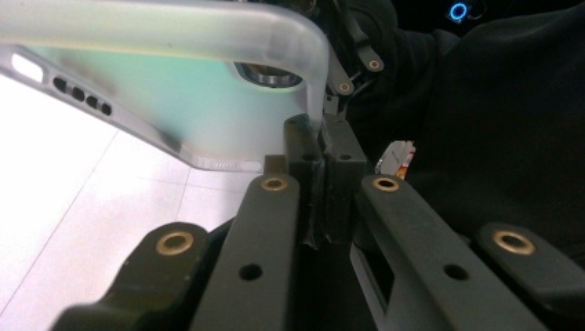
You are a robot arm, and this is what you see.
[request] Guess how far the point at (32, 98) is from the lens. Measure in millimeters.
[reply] 357 mm.
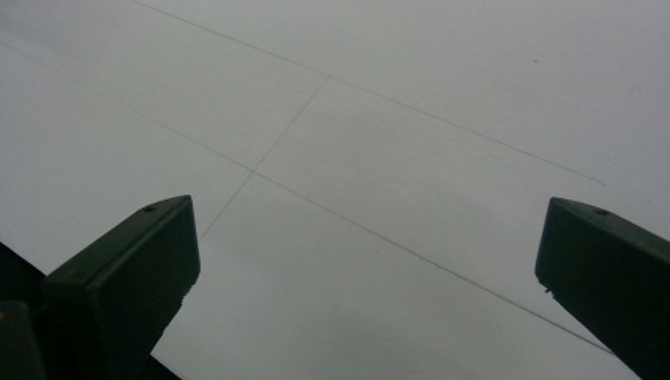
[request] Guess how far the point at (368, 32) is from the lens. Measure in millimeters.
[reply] 272 mm.
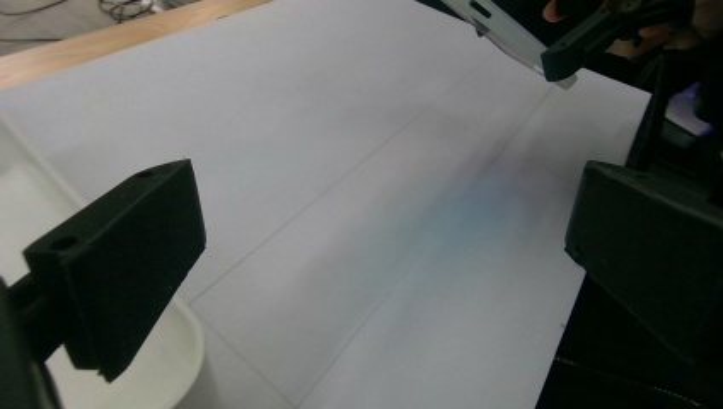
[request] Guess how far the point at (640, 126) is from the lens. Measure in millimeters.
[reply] 445 mm.
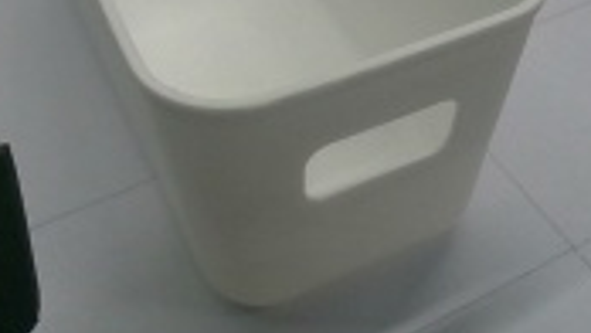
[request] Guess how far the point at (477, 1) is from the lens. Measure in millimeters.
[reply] 199 mm.
